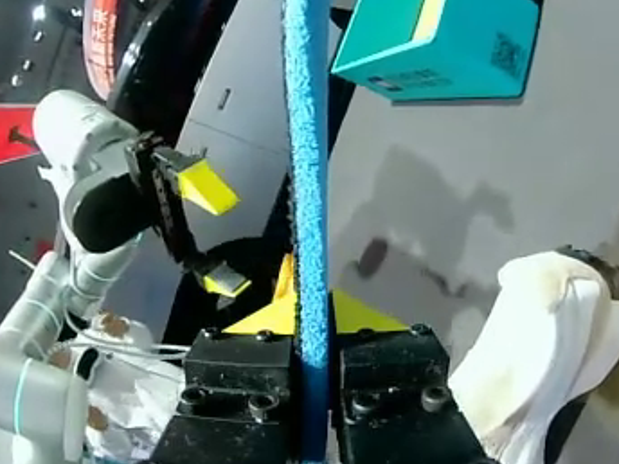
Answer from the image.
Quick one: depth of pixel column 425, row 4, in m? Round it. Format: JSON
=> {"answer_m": 0.65}
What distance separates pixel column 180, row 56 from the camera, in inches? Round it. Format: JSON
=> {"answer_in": 93}
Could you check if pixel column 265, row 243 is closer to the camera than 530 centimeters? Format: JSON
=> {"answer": true}
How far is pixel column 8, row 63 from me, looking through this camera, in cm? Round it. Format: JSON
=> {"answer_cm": 454}
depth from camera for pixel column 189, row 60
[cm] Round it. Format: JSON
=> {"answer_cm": 240}
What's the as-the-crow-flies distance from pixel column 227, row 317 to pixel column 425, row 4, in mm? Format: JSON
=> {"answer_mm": 2572}
